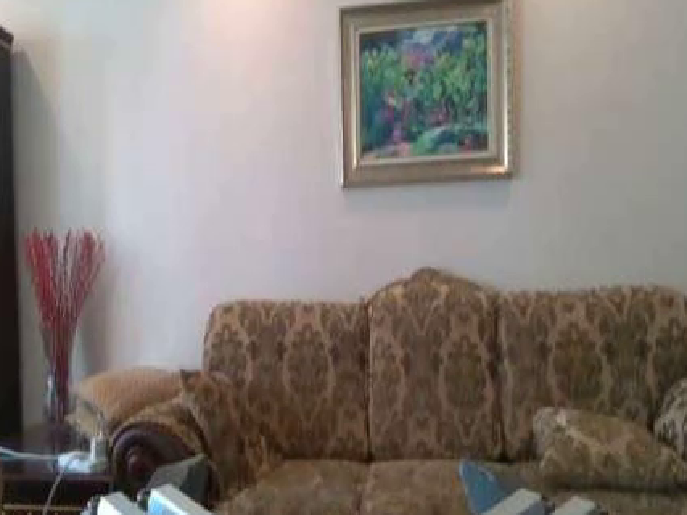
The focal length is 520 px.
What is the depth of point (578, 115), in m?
2.35
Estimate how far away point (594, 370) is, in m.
2.01
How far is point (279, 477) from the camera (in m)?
1.87
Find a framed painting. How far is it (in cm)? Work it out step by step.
Pixel: (427, 87)
Edge pixels: (342, 95), (512, 83)
Span in the image = sqrt((512 - 342)^2 + (95 - 83)^2) = 170 px
Real span ≈ 77.8 cm
Depth = focal length * real span / span in the image = 520 * 77.8 / 170 = 238.0 cm
